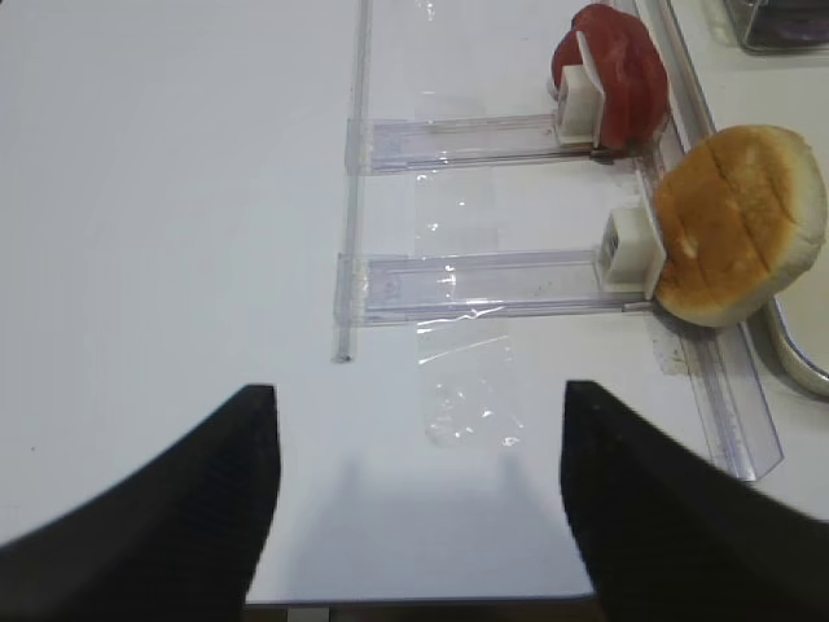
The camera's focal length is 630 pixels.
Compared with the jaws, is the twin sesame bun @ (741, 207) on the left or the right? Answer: Right.
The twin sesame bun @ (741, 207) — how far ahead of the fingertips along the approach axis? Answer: 136 millimetres.
